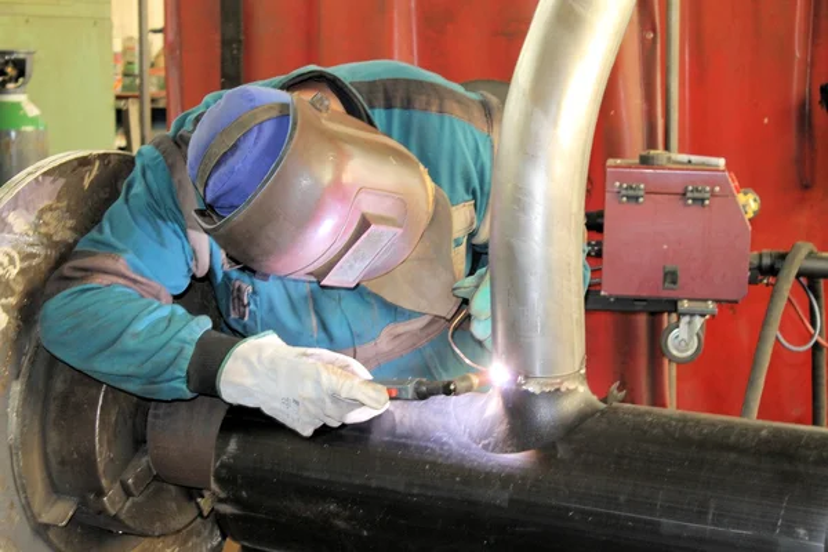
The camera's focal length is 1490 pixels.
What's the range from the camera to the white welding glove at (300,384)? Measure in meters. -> 1.76 m
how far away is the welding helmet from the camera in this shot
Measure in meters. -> 1.79 m
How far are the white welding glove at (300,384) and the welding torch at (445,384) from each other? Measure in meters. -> 0.18 m
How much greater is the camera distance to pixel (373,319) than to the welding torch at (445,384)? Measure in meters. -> 0.44 m
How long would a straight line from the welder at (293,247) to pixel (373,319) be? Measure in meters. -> 0.34 m
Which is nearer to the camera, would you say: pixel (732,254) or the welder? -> the welder
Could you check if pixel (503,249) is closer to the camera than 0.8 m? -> nope
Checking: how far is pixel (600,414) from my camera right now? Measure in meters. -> 1.61 m
